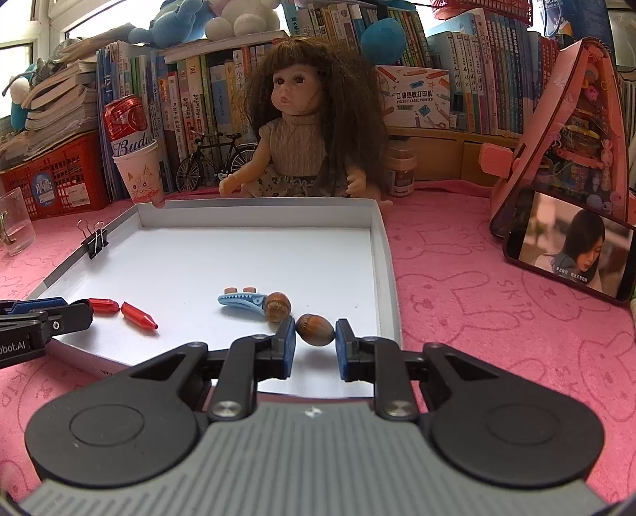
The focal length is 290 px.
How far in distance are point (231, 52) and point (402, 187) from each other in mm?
350

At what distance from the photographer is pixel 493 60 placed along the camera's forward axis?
1.165 feet

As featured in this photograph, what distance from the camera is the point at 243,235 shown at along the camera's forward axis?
12.34 inches

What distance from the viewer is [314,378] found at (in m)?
0.164

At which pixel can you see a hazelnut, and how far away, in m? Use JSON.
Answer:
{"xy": [277, 306], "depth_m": 0.199}

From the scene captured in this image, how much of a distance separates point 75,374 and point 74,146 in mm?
455

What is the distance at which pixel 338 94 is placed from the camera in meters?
0.303

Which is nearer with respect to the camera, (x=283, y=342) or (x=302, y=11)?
(x=283, y=342)

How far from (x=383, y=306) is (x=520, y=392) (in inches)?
5.47

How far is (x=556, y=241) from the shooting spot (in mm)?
220

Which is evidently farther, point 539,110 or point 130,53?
point 130,53

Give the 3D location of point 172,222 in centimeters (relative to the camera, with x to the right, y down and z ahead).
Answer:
(-17.9, -3.8, 34.3)

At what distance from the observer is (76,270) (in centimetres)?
23.6

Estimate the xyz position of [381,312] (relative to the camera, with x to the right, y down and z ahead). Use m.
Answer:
(0.045, 0.040, 0.192)

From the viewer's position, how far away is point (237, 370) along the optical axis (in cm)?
7.3

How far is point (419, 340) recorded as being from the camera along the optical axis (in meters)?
0.186

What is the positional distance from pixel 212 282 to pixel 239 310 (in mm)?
47

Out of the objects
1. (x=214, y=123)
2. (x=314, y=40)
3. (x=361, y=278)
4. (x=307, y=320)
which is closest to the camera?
(x=307, y=320)
